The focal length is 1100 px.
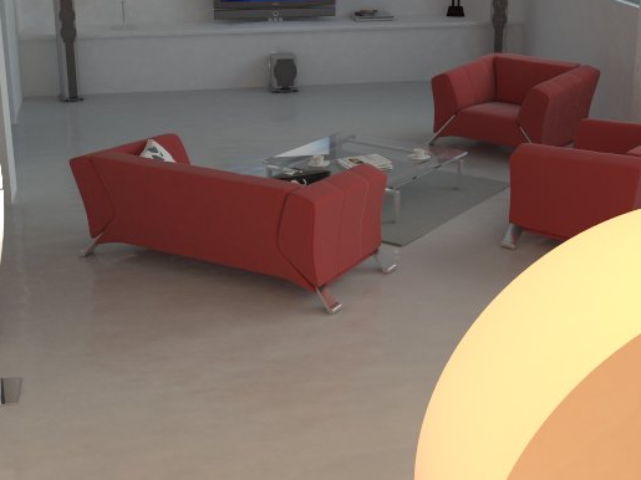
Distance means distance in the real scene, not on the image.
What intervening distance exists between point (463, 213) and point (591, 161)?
1373 millimetres

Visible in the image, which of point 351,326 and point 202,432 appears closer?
point 202,432

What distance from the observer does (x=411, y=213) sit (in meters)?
8.02

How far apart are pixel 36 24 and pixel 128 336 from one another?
689cm

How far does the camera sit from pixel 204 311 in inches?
253

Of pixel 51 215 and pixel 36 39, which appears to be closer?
pixel 51 215

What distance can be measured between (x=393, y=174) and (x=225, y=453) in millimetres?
3434

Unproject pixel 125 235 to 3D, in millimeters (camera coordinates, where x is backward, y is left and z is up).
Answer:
(-7001, 1233, 29)

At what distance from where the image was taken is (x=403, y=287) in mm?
6733

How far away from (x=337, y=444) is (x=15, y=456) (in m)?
1.43

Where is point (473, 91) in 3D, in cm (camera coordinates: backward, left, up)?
(-959, -134, 130)

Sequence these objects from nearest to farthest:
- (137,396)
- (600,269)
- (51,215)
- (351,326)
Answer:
(600,269)
(137,396)
(351,326)
(51,215)

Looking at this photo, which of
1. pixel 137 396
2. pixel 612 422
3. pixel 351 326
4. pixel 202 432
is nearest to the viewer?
pixel 612 422

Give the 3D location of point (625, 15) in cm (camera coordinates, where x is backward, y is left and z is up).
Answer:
(-975, -273, 201)

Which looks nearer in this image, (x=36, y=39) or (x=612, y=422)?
(x=612, y=422)

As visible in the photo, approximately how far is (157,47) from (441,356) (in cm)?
689

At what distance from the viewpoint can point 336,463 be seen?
489cm

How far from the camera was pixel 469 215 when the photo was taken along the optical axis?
7.99 metres

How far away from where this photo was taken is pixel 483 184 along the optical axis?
8660 mm

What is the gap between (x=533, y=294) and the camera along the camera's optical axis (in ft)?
8.77

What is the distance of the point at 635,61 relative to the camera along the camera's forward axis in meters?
9.18

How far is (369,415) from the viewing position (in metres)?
5.27

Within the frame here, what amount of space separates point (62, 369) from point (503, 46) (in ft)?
25.1
